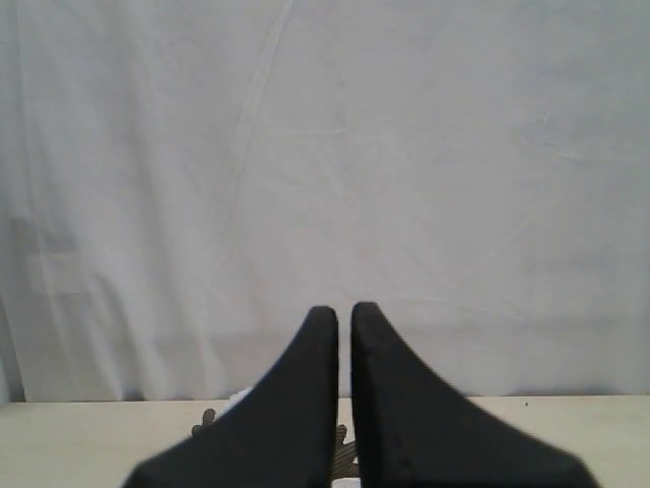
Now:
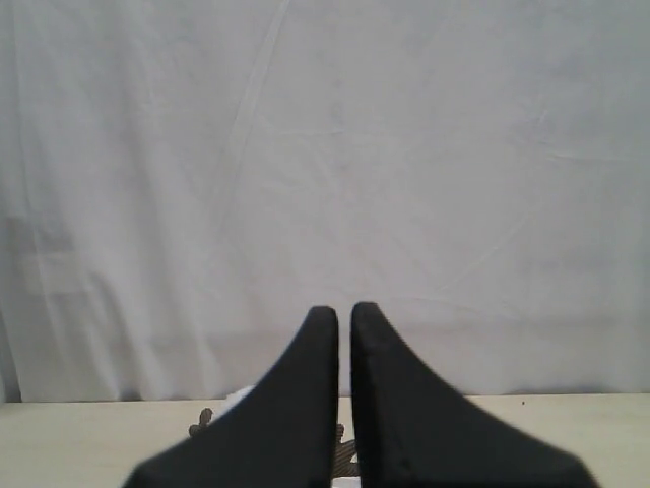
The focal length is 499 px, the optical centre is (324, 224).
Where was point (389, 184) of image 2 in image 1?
[392, 185]
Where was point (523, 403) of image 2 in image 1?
[526, 404]
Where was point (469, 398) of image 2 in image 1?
[471, 398]
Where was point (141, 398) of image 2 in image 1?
[144, 398]
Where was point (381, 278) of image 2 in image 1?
[383, 278]
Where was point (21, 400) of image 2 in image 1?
[25, 399]
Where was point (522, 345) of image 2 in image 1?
[525, 346]
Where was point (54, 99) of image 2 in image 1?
[57, 99]
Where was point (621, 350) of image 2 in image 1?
[624, 351]
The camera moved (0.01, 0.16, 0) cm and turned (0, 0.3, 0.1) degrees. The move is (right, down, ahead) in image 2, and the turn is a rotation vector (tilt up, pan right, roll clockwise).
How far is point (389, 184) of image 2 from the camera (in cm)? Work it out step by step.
In image 1: (392, 185)
Lens distortion: small
With the camera's turn undone = (392, 185) rotated by (0, -0.3, -0.1) degrees = (389, 185)
Shift in y = 185 - 184 = 1 px, too small to triangulate
Depth ≈ 76.1 cm
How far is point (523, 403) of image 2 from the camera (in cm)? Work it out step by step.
In image 1: (526, 404)
Lens distortion: small
With the camera's turn undone = (526, 404) rotated by (0, -0.3, -0.1) degrees = (523, 403)
Shift in x = 523 - 523 = 0 px, too small to triangulate
Depth ≈ 78.1 cm
